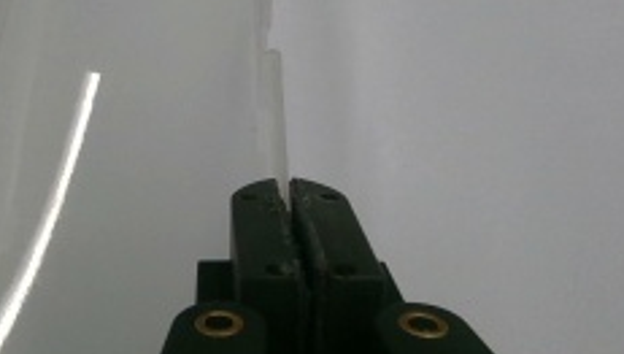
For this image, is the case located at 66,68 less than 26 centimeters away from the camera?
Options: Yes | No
Yes
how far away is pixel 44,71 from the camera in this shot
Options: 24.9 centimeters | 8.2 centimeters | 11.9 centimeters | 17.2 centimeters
17.2 centimeters
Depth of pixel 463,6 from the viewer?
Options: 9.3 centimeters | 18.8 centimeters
18.8 centimeters
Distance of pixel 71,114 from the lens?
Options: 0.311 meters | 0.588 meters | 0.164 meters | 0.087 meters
0.164 meters
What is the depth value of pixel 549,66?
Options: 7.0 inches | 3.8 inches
7.0 inches
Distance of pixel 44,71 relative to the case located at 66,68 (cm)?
0.7 centimeters
